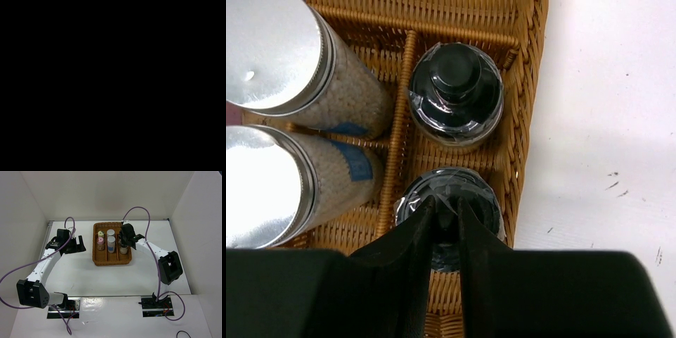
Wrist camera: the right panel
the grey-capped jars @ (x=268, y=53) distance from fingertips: 10.8 cm.
